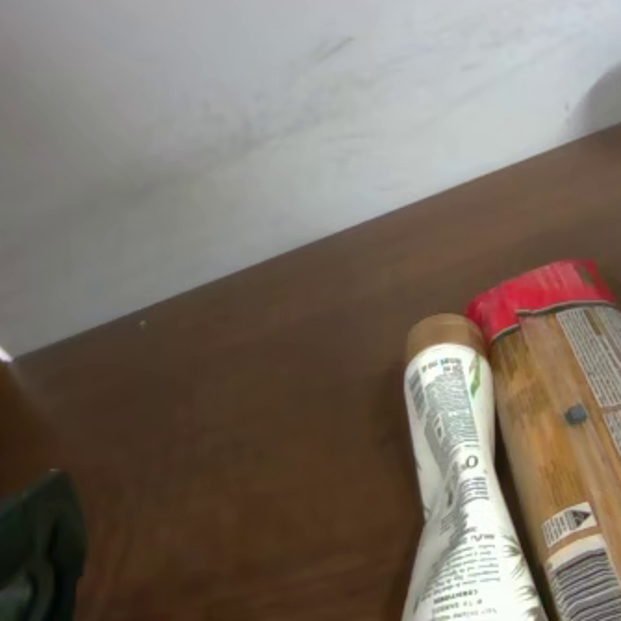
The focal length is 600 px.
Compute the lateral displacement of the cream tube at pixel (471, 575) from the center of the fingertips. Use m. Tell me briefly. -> Close to 0.033 m right.
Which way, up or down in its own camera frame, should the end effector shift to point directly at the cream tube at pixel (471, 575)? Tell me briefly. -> Camera frame says down.
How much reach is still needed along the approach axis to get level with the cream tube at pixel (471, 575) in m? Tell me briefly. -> The cream tube at pixel (471, 575) is 0.078 m ahead.
